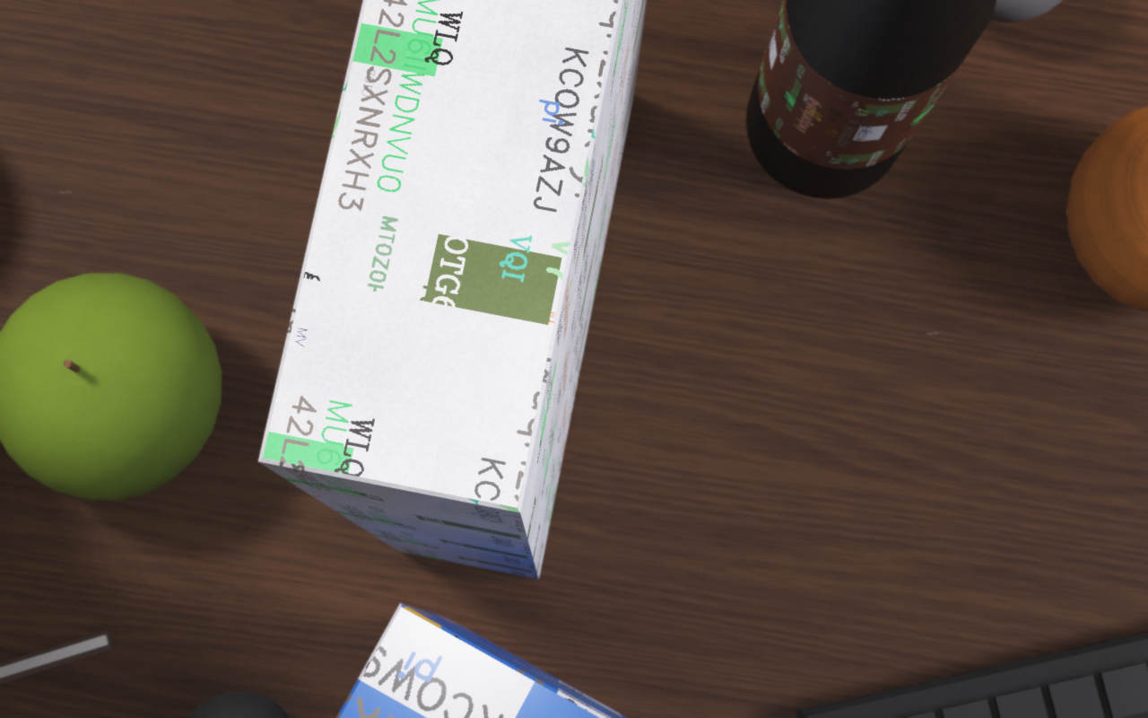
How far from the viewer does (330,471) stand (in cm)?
32.2

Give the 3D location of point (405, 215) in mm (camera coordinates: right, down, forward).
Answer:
(-33, -28, 331)

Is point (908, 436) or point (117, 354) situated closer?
point (117, 354)

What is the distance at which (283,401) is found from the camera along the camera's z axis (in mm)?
324

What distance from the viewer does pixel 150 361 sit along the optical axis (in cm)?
55.2

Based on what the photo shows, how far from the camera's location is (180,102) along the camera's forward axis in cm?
63.6

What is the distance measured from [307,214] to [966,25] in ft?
0.850

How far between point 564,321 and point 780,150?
0.260 meters

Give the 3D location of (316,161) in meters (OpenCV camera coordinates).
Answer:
(-0.096, -0.074, 0.633)

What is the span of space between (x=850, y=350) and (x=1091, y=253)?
92mm

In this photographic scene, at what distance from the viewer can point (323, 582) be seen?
1.989ft

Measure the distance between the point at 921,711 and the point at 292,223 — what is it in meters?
0.286

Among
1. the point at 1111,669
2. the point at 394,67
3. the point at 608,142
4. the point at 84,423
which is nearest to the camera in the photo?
the point at 394,67

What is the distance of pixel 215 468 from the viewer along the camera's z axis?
0.613 metres

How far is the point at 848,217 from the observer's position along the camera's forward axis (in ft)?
2.070

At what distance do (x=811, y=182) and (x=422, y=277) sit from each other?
0.312 meters

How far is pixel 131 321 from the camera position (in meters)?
0.555

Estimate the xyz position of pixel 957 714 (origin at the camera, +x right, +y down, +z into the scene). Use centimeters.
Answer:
(13.2, 12.3, 58.3)

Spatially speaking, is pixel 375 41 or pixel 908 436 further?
pixel 908 436

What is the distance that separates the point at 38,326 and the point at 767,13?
0.955 feet

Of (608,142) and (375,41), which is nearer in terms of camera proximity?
(375,41)

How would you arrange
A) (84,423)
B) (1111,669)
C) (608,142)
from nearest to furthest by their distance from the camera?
1. (608,142)
2. (84,423)
3. (1111,669)

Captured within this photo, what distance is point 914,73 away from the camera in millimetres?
496
